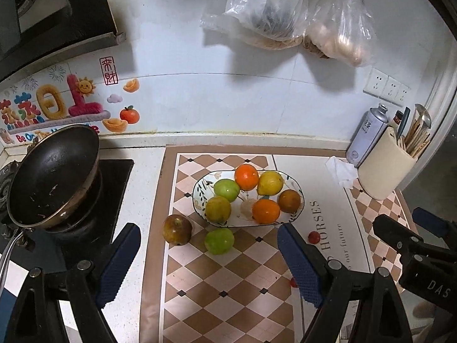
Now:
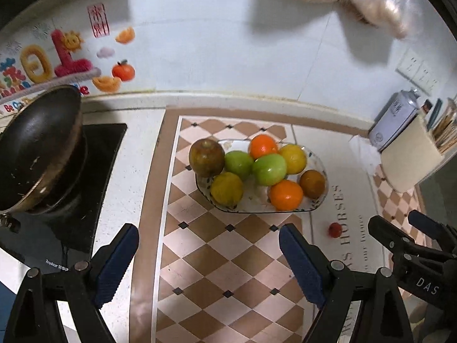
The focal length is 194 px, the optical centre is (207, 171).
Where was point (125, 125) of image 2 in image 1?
[131, 161]
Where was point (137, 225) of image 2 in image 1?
[146, 241]
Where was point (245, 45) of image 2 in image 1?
[228, 92]
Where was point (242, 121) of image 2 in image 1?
[229, 155]
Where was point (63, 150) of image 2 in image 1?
[87, 178]
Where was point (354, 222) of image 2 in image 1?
[333, 231]
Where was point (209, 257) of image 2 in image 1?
[206, 264]
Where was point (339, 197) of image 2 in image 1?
[317, 210]
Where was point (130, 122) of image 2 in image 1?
[136, 158]
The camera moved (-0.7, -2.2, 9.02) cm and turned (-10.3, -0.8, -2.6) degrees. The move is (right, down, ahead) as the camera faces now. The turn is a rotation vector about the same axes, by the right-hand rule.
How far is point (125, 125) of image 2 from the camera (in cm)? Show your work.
Match in image 1: (131, 161)
Lens distortion: too large to triangulate
Depth ≈ 44.4 cm
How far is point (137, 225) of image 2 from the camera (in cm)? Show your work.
Match in image 1: (146, 241)
Lens distortion: too large to triangulate
Depth ≈ 33.0 cm
